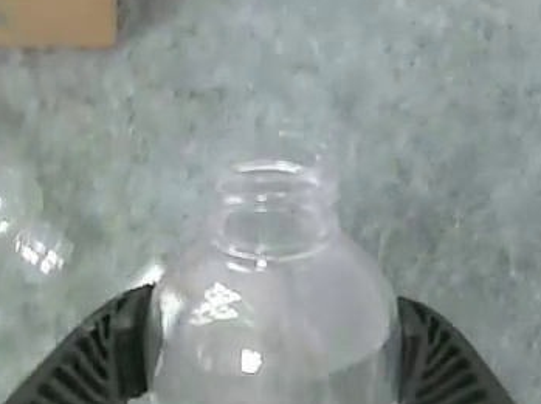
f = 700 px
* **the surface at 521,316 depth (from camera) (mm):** 293
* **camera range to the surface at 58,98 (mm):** 285
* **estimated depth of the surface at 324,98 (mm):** 304
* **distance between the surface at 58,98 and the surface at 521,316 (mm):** 212
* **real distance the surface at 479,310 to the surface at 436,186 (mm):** 56
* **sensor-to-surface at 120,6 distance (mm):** 300
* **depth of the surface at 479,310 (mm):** 291
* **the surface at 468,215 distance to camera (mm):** 302
